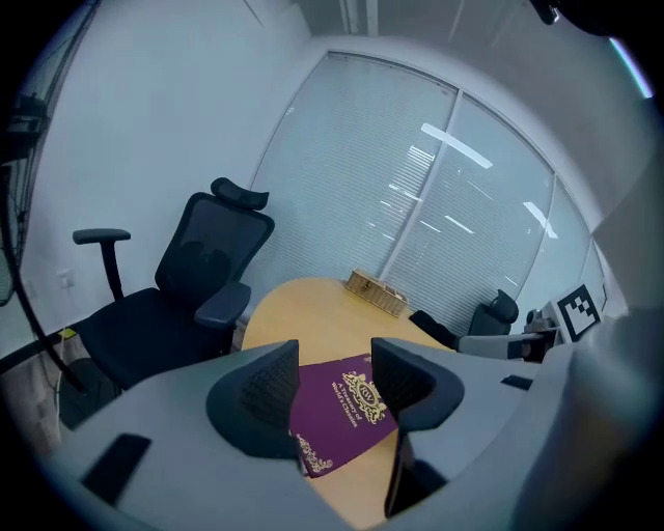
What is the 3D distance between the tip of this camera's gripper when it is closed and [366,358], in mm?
245

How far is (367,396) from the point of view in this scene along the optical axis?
20.8cm

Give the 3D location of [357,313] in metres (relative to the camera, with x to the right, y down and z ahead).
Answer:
(0.091, 0.182, 0.565)

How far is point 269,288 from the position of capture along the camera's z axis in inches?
42.79

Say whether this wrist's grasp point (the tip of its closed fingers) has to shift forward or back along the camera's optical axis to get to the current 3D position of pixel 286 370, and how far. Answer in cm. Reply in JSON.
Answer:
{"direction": "back", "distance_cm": 3.3}

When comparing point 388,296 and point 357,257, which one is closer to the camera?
point 388,296

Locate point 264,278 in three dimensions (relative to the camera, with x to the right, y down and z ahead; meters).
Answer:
(-0.499, 0.099, 1.079)

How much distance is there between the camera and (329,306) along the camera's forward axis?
1.736 feet

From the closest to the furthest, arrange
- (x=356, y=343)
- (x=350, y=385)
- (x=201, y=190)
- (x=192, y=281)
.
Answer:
(x=350, y=385) → (x=356, y=343) → (x=192, y=281) → (x=201, y=190)

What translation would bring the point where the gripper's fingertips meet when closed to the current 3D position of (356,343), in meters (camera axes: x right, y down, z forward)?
(0.056, 0.162, 0.289)

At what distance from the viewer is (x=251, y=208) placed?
0.76 meters

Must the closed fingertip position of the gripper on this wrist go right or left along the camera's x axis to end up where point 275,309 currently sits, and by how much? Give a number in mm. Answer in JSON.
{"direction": "left", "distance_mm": 159}

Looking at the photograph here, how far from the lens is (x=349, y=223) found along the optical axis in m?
0.91

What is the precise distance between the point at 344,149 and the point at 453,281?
1062 mm

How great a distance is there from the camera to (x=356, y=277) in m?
0.73

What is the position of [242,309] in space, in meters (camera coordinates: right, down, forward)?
(-0.221, 0.109, 0.344)

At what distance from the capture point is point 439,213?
0.80 m

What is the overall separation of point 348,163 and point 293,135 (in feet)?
1.43

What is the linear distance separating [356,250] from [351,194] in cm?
33.6

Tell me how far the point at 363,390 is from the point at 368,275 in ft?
1.98

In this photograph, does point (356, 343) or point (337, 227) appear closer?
point (356, 343)

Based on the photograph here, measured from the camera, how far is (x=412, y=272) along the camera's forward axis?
0.90 meters

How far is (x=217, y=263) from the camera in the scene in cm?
63.9

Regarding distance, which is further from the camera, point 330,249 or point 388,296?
point 330,249

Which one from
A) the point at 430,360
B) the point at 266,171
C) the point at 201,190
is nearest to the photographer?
the point at 430,360

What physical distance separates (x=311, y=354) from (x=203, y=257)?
68.5cm

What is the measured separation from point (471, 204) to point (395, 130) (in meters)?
0.65
